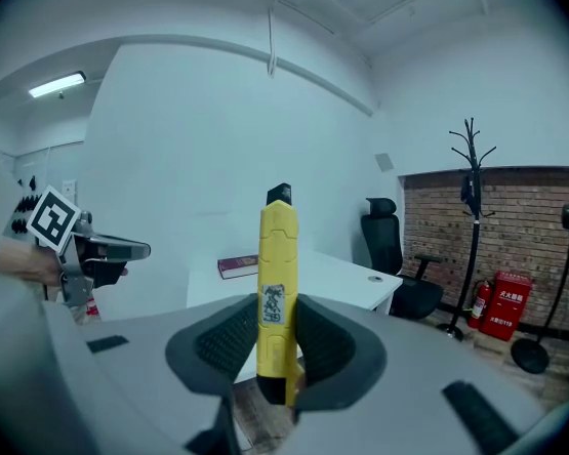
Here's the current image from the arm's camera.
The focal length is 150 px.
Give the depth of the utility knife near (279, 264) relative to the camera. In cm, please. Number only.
11.0
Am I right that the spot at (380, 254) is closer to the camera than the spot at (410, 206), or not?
Yes.
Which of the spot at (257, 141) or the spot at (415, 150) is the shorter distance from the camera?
spot at (257, 141)
